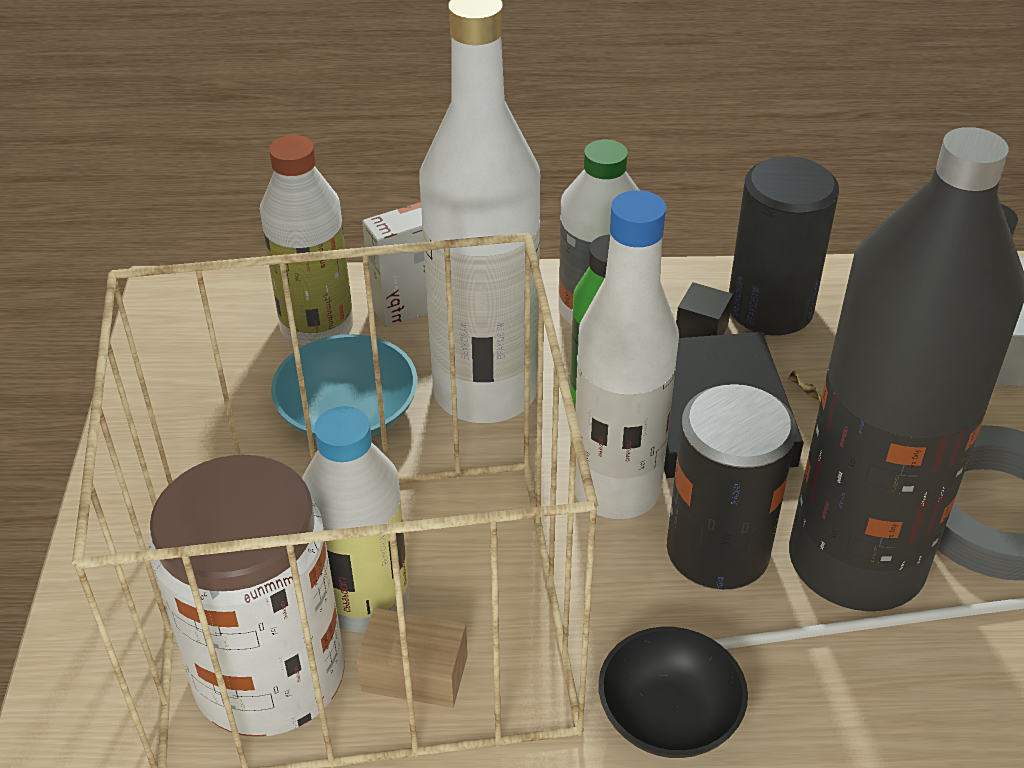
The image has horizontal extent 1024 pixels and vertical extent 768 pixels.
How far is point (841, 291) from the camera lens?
3.370 ft

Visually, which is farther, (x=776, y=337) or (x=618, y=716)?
(x=776, y=337)

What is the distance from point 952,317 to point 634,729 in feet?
0.95

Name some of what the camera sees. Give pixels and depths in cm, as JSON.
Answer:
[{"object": "can", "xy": [729, 485], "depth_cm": 74.9}, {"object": "jar", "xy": [249, 593], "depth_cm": 65.7}]

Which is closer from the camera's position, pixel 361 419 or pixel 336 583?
pixel 361 419

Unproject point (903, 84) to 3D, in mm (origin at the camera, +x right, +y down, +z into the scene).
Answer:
(797, -610, 2674)

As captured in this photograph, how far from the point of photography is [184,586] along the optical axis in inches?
25.97

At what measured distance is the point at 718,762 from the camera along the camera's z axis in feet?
2.41

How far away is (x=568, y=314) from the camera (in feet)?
3.27

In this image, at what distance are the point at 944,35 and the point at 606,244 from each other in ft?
7.34

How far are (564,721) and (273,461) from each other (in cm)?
22.6

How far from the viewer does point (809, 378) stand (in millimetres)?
957

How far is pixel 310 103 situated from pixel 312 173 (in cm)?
180.0

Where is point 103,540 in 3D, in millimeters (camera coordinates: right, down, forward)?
(-265, 101, 851)

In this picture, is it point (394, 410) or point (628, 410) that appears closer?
point (628, 410)

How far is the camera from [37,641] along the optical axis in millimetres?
795

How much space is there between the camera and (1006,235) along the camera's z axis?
646 millimetres

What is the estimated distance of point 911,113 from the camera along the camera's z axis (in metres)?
2.60
